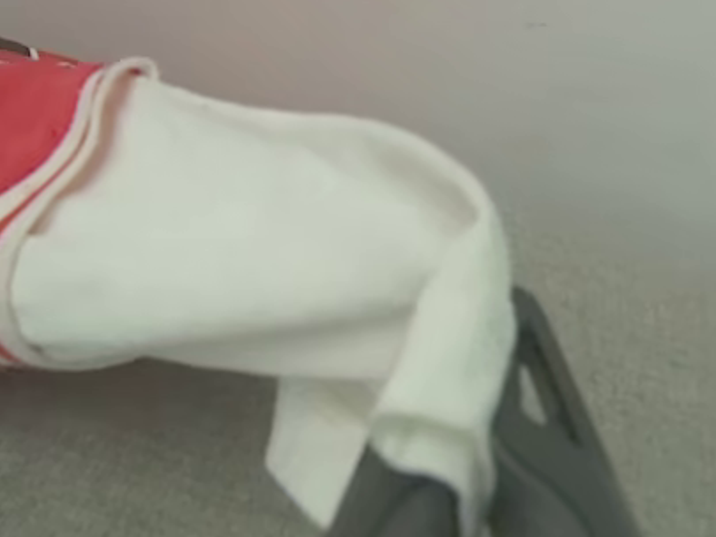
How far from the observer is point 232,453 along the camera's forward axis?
20.6cm

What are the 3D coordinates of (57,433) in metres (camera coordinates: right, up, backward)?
(-0.067, -0.037, -0.203)

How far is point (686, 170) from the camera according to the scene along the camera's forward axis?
449 mm

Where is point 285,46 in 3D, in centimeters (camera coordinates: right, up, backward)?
(-3.9, 12.2, -48.1)

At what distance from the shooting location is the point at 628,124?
0.44 metres

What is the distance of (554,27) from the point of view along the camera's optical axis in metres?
0.42

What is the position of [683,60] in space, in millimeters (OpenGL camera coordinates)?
(161, 104, -410)

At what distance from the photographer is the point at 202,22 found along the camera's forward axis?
48.9 centimetres

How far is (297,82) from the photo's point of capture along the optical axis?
1.618ft

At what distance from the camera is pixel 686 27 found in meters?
0.40

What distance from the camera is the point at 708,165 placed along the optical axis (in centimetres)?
44.3

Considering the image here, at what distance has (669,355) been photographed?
0.26 m
